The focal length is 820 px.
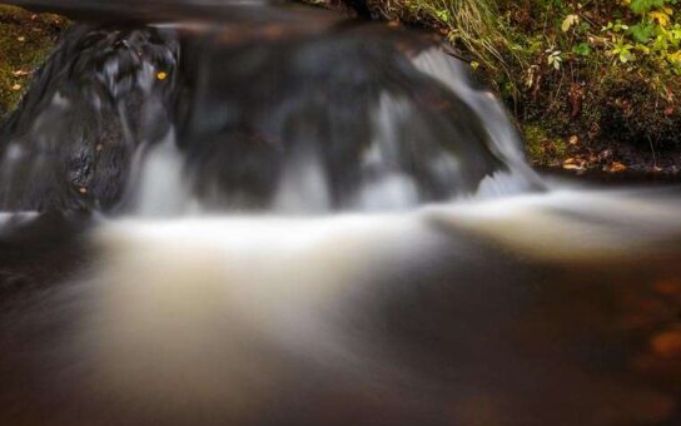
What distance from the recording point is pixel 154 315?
14.2 ft

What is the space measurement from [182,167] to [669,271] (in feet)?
10.3

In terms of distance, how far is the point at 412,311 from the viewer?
4.30 meters

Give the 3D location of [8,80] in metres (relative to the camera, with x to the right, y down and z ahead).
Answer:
(-2.38, -0.96, 6.11)

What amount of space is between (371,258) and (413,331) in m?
0.85

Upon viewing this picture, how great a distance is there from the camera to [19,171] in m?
5.56

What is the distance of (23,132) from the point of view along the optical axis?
574 centimetres

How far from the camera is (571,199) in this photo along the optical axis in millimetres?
5567

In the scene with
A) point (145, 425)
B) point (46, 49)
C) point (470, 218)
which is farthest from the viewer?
point (46, 49)

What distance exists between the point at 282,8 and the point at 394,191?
2.58 m

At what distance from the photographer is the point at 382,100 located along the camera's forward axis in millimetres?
5907

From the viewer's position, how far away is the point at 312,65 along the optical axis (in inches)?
241

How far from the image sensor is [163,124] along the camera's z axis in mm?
5759

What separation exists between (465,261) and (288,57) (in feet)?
7.71

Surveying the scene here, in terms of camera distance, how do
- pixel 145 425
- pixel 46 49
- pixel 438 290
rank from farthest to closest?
1. pixel 46 49
2. pixel 438 290
3. pixel 145 425

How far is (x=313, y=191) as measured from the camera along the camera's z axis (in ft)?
18.0

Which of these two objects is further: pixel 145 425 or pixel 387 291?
pixel 387 291

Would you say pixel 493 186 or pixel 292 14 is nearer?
pixel 493 186

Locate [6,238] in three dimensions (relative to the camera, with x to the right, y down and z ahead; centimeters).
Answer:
(-196, 14, 510)

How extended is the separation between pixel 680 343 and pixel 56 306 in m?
3.08

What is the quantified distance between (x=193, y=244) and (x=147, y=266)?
0.34m

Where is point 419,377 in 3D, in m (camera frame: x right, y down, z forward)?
(0.36, 0.73, 3.70)

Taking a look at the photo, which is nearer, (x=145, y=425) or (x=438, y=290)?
(x=145, y=425)
